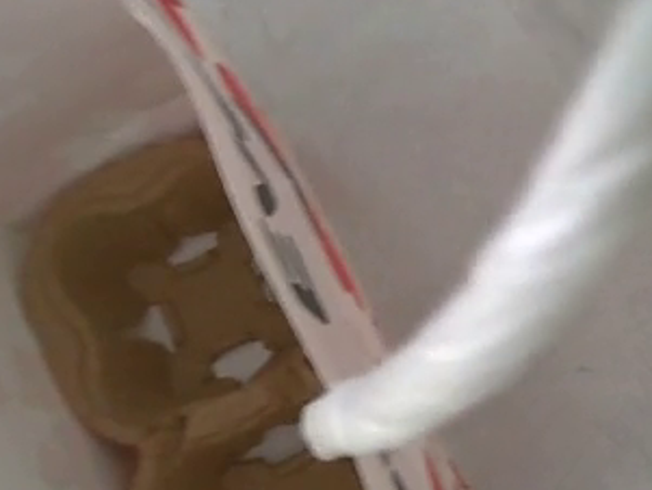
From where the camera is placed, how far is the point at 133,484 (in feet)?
1.17

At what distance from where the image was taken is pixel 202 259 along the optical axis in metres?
0.37

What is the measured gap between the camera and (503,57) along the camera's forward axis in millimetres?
353

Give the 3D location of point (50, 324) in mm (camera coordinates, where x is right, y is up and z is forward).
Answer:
(-108, -31, 355)

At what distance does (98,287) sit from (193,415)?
0.07 meters

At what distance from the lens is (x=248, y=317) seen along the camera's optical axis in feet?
1.19

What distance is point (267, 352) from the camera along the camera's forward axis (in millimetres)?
360

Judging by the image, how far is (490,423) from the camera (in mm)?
335

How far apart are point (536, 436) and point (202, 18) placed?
0.751 feet

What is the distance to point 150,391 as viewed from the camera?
0.36 metres

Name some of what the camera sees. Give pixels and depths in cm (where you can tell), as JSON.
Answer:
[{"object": "white rope handle", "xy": [590, 228]}, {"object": "brown cup carrier", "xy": [189, 423], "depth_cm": 35.1}]

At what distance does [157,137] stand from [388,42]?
0.10 metres

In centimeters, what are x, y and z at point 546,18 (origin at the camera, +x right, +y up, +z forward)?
(9.3, 9.6, 35.2)

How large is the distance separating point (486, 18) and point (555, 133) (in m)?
0.06

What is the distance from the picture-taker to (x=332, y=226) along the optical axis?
0.36m
